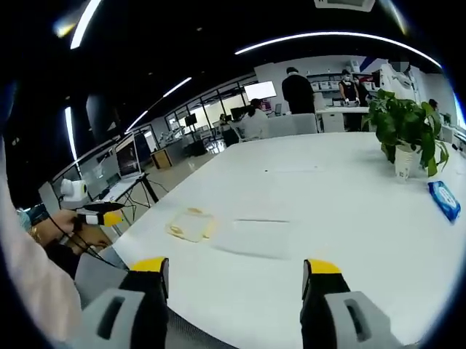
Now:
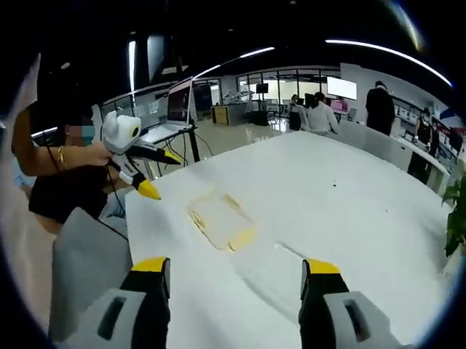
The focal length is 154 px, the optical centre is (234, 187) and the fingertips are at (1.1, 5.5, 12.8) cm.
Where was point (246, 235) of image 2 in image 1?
[213, 225]
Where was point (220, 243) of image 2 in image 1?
[196, 238]
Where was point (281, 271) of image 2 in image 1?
[246, 234]
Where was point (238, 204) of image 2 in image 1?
[199, 211]
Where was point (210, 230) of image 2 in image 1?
[187, 234]
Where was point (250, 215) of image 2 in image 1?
[211, 213]
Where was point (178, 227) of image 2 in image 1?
[162, 243]
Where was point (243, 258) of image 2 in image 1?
[216, 238]
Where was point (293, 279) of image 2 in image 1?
[257, 235]
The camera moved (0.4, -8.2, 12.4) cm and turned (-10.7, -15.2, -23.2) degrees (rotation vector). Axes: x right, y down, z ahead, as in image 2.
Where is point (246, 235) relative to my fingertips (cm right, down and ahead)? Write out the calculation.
In image 1: (213, 225)
Lens distortion: small
Corrected for the turn = (213, 225) rotated by (10.7, 15.2, 23.2) degrees = (246, 193)
Disparity in y = 193 - 235 = -42 px
Pixels from centre = 193 - 187 = 6 px
Depth = (focal length * move down - pixels from centre * move ahead) / disparity = (154 * (-8.2) - 6 * 12.4) / (-42) = (-1262.8 - 74.4) / (-42) = -1337.2 / (-42) = 31.8 cm
Right of the camera ~ 2.6 cm
Down from the camera ~ 10.4 cm
Offset = (right, down, depth) - fingertips = (2.6, 10.4, 31.8) - (1.1, 5.5, 12.8) = (1.5, 4.9, 19.0) cm
If I closed now, would that point be between the fingertips? no
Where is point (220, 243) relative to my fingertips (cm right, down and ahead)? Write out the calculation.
In image 1: (196, 238)
Lens distortion: small
Corrected for the turn = (196, 238) rotated by (10.7, 15.2, 23.2) degrees = (227, 197)
Disparity in y = 197 - 243 = -46 px
Pixels from centre = 197 - 187 = 10 px
Depth = (focal length * move down - pixels from centre * move ahead) / disparity = (154 * (-8.2) - 10 * 12.4) / (-46) = (-1262.8 - 124) / (-46) = -1386.8 / (-46) = 30.1 cm
Right of the camera ~ -2.9 cm
Down from the camera ~ 11.6 cm
Offset = (right, down, depth) - fingertips = (-2.9, 11.6, 30.1) - (1.1, 5.5, 12.8) = (-4.0, 6.1, 17.3) cm
If I closed now, would that point be between the fingertips? no
